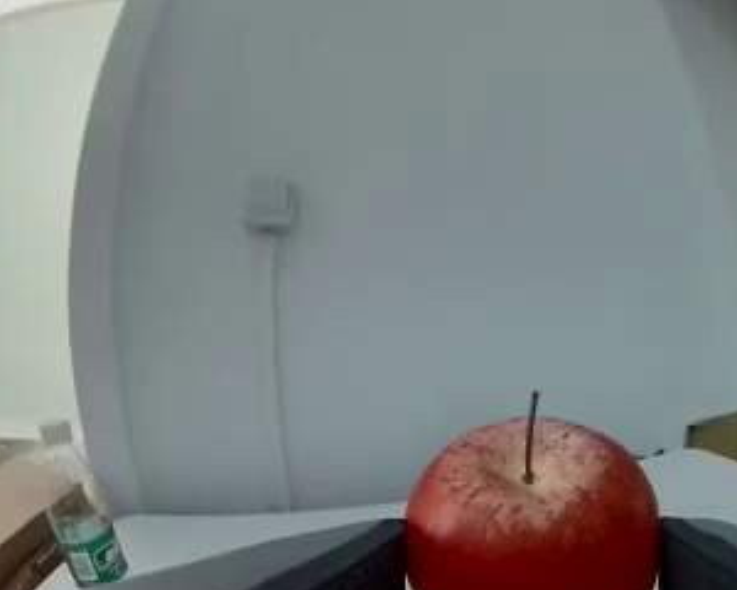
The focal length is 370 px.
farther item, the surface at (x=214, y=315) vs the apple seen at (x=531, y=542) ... the surface at (x=214, y=315)
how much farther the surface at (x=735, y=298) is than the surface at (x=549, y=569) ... 69.7 centimetres
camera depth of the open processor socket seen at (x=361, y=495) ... no open processor socket visible
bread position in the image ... bread not visible
